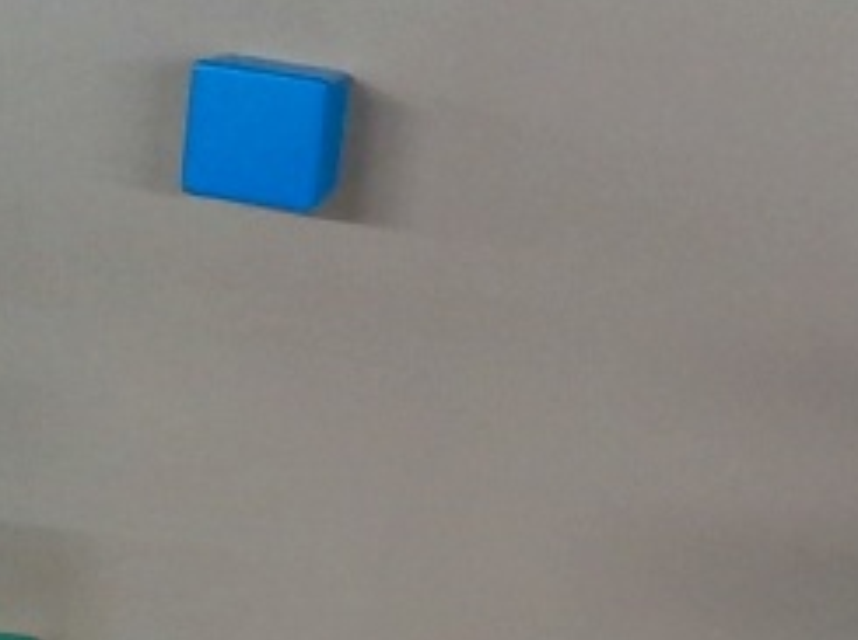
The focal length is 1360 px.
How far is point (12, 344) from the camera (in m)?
0.56
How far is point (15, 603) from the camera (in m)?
0.59
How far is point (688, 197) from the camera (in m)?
0.55
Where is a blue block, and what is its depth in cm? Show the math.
Pixel: (260, 145)
Opposite edges: (253, 205), (273, 63)
Size in the image = sqrt((273 - 253)^2 + (205 - 63)^2) = 143 px
Real size: about 5.2 cm
Depth = focal length * real size / size in the image = 1360 * 5.2 / 143 = 49.5 cm
